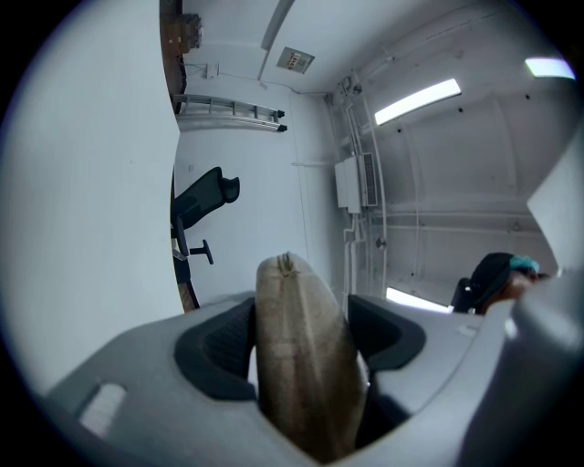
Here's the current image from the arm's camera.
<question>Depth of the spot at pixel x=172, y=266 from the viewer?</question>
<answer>About 0.9 ft.</answer>
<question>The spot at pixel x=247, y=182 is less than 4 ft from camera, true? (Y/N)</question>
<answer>N</answer>
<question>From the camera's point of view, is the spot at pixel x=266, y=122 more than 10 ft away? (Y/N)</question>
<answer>N</answer>
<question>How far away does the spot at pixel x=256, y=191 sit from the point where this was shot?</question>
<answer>I'd say 6.3 ft.</answer>
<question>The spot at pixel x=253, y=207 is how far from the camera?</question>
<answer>About 6.3 ft from the camera.</answer>
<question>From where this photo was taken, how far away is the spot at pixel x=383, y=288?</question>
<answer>Around 6.1 ft.</answer>
